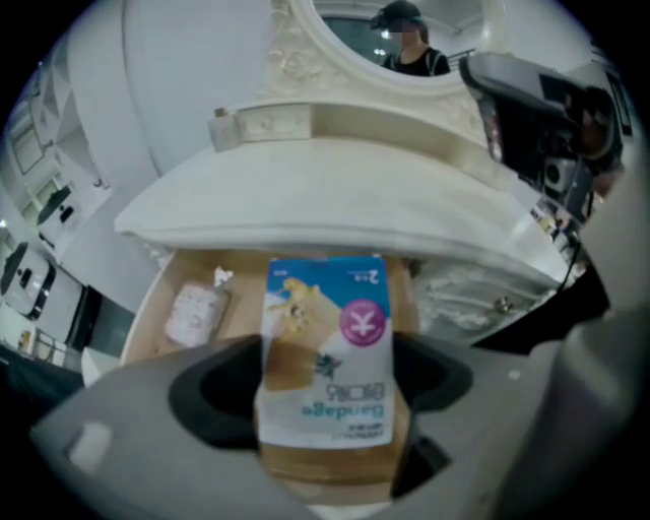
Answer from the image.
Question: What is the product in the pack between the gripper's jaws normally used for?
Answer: It is used to cover and protect small cuts and wounds.

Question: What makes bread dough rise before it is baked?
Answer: Yeast

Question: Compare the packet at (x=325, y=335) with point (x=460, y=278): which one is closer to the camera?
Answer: The packet at (x=325, y=335).

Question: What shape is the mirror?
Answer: Rounded, like an oval

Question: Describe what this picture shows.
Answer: A gripper holds a blue and white pack of bandages over an open drawer in a white dressing table with a mirror.

